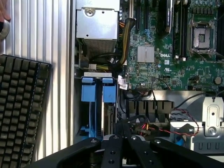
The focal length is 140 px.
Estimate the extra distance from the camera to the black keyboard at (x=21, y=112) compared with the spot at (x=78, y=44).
10.4 cm
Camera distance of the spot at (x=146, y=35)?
36.5 cm
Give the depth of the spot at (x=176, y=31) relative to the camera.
35.3 cm
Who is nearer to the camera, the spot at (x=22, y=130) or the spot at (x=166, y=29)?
The spot at (x=166, y=29)
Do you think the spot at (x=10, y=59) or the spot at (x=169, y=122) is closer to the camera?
The spot at (x=169, y=122)
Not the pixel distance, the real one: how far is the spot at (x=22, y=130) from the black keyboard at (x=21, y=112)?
4.8 cm
